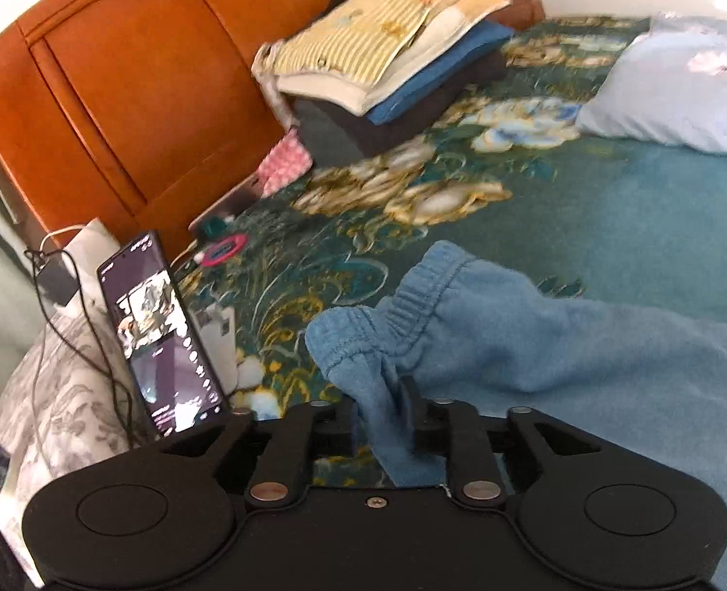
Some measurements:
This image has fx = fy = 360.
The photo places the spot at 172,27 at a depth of 41.2 centimeters.
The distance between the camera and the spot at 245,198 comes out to 57.3 centimeters.
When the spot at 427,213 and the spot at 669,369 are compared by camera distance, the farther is the spot at 427,213.
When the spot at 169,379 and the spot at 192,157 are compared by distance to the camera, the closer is the spot at 169,379.
